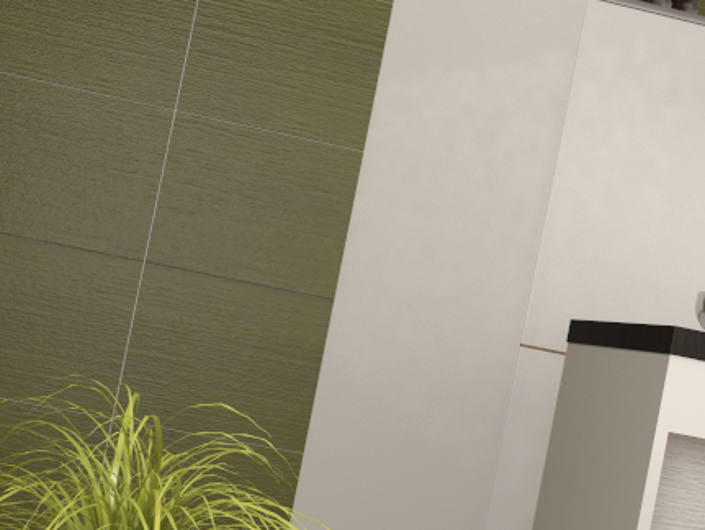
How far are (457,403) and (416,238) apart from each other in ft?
1.54

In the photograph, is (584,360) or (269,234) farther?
(269,234)

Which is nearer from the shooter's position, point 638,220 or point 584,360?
point 584,360

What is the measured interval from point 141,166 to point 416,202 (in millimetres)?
751

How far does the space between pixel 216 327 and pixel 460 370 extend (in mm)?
681

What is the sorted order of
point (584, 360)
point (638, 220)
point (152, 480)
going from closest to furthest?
point (152, 480), point (584, 360), point (638, 220)

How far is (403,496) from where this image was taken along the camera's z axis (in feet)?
13.0

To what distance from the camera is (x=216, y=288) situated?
390 centimetres

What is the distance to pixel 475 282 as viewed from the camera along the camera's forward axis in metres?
4.01

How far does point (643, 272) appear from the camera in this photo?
4082 millimetres

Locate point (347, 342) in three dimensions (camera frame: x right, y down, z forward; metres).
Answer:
(-0.01, 0.21, 3.95)

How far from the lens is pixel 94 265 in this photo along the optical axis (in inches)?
152

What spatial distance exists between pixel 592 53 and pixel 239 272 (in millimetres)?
1168

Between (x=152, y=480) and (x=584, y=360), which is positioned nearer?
(x=152, y=480)

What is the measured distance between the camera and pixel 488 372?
13.2 feet

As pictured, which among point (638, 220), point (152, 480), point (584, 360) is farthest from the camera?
point (638, 220)

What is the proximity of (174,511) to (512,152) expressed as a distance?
104 inches

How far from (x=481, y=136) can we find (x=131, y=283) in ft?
3.41

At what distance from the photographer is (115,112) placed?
12.7 feet

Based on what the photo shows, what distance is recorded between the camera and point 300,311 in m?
3.93

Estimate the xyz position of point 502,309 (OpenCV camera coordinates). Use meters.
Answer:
(0.42, 0.13, 4.02)

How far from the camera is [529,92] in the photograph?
404cm

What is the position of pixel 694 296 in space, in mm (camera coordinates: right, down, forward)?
(972, 91, 4104)
